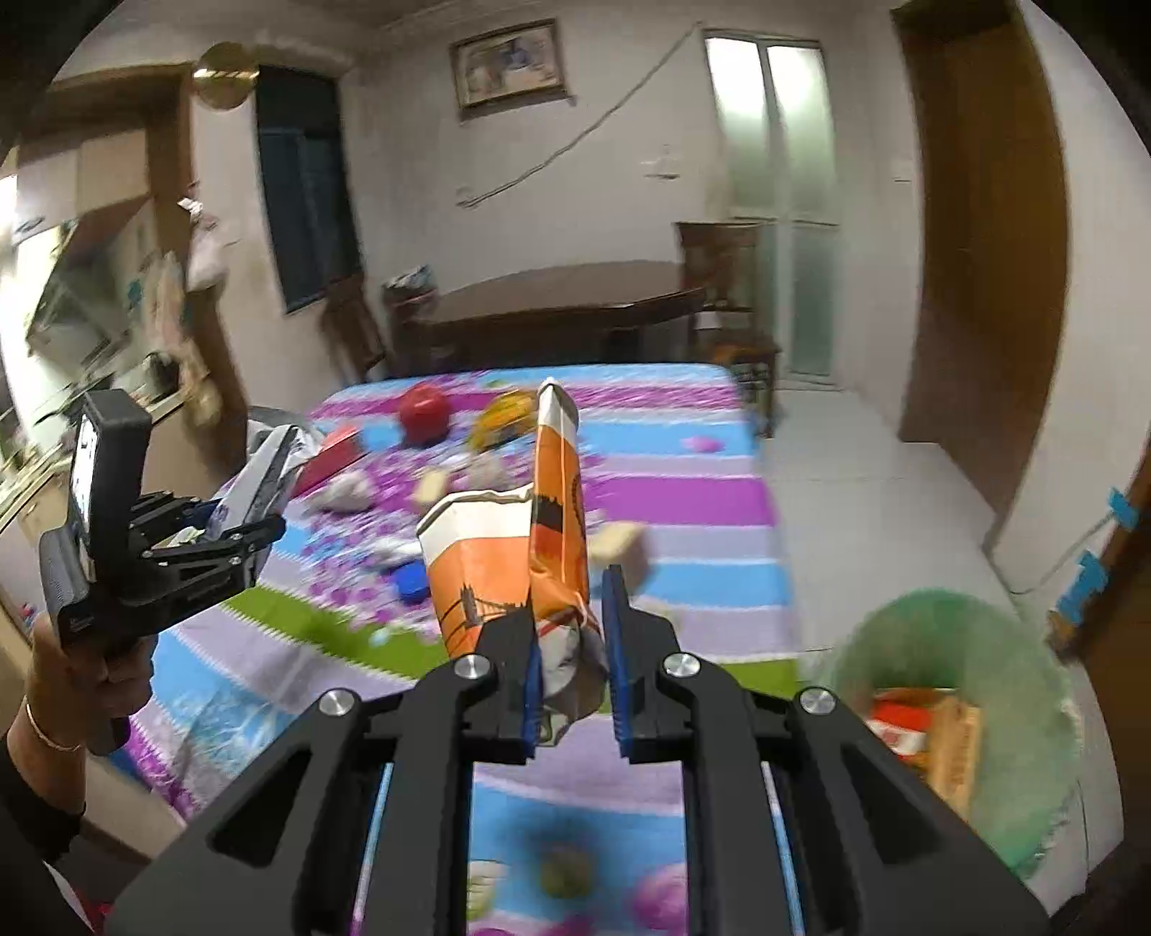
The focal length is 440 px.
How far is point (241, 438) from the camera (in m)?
1.367
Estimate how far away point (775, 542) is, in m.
0.335
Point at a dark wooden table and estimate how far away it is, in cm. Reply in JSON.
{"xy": [561, 302], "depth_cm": 120.3}
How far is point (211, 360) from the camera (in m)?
1.176
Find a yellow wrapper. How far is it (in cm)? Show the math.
Position in the image: (503, 424)
Edge pixels: (493, 400), (512, 440)
Size in the image = √((512 − 493)² + (440 − 400)²) = 44 px
Real size ≈ 5.4 cm
Distance from the camera = focal length × real size / size in the image = 440 × 5.4 / 44 = 54.0 cm
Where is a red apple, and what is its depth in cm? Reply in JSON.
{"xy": [424, 413], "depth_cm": 53.0}
